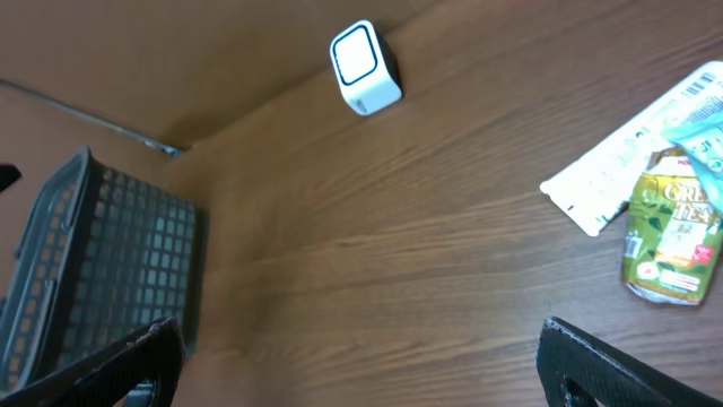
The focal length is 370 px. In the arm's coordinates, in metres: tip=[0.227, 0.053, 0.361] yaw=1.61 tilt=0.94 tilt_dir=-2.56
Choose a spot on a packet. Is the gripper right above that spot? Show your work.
Packet: at (673, 236)
Where the gripper would land: (564, 333)
Gap right in the image: about 0.103 m
Gap up in the image: about 0.079 m
Image right, in the arm's axes = (cos(yaw), sin(yaw)) = (cos(1.61), sin(1.61)) = (-0.039, 0.999)
Image up, in the arm's axes = (-sin(yaw), cos(yaw)) = (-0.999, -0.039)
Move = gap right * image right + gap up * image up = 0.103 * (-0.039, 0.999) + 0.079 * (-0.999, -0.039) = (-0.083, 0.100) m
Target = tip + move = (0.227, 0.053) + (-0.083, 0.100) = (0.144, 0.153) m
Length of the move = sqrt((-0.083)^2 + 0.100^2) = 0.130 m
Lined up (within 0.02 m)? 0.130 >= 0.02, so no
